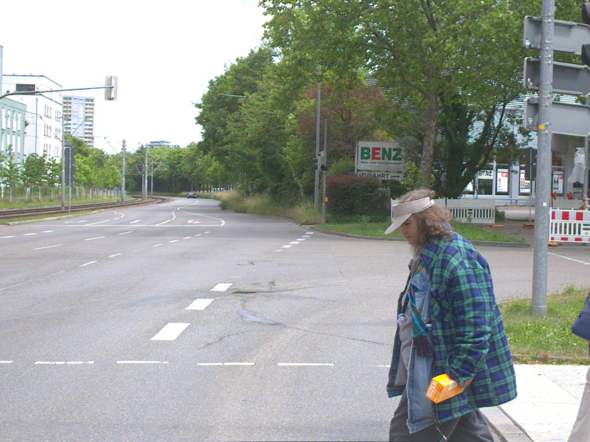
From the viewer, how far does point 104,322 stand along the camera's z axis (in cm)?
1444

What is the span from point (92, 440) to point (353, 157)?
4868 centimetres

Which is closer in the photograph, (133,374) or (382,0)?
(133,374)

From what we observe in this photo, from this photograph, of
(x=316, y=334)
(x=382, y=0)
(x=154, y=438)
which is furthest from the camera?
(x=382, y=0)

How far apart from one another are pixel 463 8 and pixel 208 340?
31.0 m

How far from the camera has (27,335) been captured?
13.1 m

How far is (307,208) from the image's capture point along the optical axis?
214 ft

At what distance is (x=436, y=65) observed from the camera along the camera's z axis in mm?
45184

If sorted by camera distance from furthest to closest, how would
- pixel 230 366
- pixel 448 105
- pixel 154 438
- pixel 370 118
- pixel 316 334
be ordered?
pixel 370 118 > pixel 448 105 > pixel 316 334 > pixel 230 366 > pixel 154 438

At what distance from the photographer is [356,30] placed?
45689 mm

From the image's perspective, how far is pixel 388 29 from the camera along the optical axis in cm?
4296

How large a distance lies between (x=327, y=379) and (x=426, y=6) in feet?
130

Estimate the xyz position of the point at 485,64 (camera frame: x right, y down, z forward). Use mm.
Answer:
(6300, -5155, 41662)

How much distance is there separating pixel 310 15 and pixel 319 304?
2510cm

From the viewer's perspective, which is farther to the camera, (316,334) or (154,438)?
(316,334)

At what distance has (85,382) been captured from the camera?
33.2 feet

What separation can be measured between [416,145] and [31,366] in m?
45.0

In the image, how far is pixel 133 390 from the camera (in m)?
9.76

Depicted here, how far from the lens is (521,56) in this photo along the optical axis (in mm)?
47699

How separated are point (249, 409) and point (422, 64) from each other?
37.1 metres

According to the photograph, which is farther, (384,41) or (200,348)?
(384,41)

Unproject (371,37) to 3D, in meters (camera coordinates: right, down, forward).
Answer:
(2.56, -6.11, 42.13)

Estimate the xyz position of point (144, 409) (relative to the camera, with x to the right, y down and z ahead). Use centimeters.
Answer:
(-108, 134, 904)
